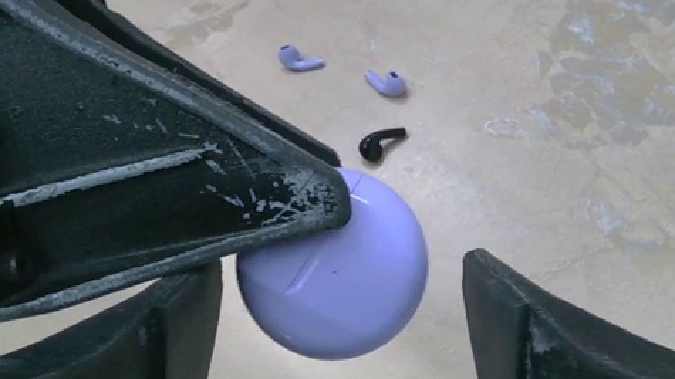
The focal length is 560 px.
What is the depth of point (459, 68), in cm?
37.1
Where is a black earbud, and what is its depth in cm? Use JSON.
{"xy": [370, 148], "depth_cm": 35.0}
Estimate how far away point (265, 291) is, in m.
0.14
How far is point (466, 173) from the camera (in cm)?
33.8
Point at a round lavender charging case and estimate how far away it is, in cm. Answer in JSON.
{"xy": [331, 294], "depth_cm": 13.7}
